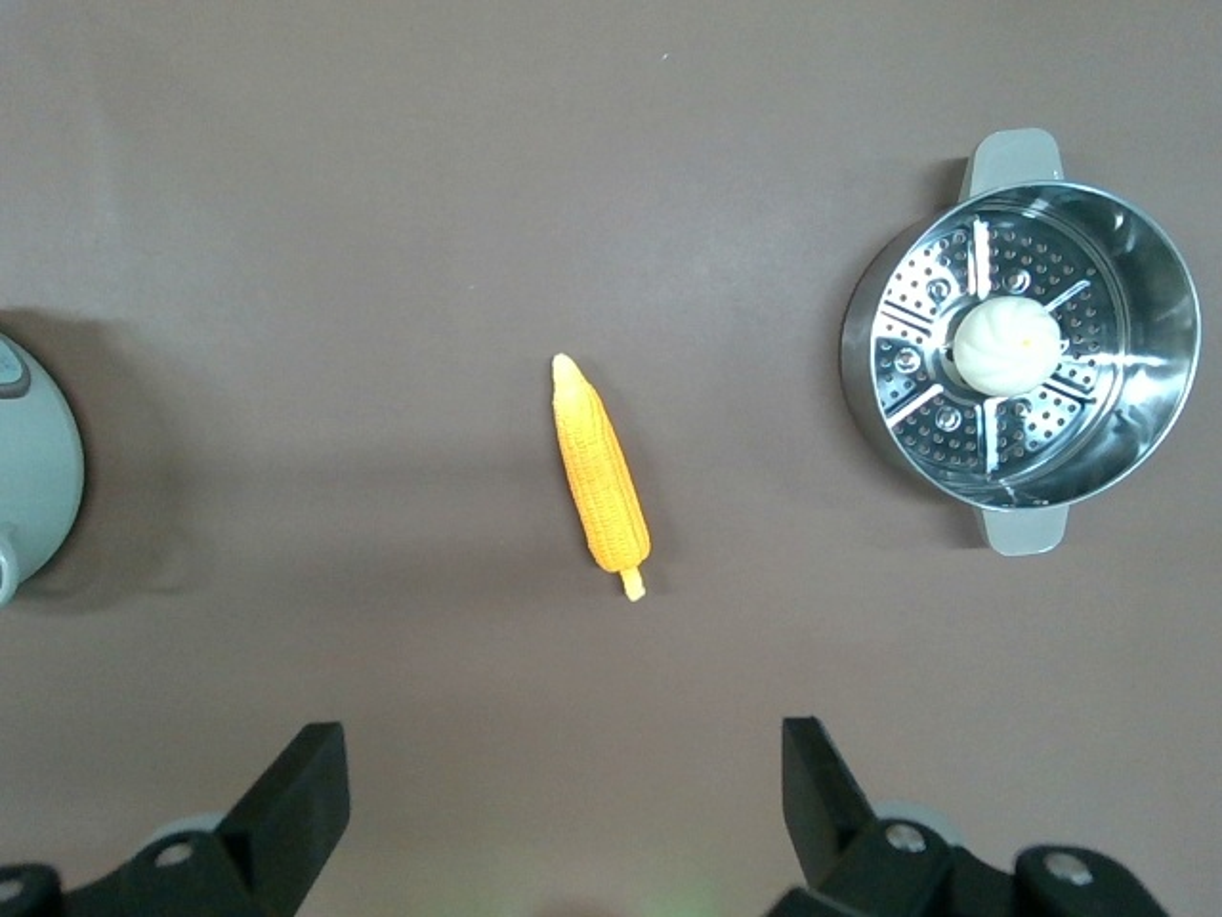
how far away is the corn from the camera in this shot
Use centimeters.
~57.7 centimetres
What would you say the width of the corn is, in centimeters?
~4.8 centimetres
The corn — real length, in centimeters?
~20.8 centimetres
